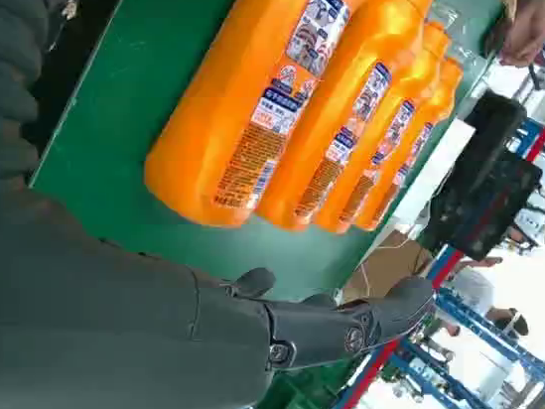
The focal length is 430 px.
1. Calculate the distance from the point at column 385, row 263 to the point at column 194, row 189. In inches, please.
Roughly 31.1 inches in a straight line.
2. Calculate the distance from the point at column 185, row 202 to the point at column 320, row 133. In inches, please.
Roughly 5.7 inches in a straight line.
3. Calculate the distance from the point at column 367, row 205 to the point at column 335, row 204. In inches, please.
Roughly 4.0 inches in a straight line.
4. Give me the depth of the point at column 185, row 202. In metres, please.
Around 0.304 metres.
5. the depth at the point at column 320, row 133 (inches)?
Roughly 15.2 inches.
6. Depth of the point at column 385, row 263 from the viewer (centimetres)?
100.6 centimetres from the camera.
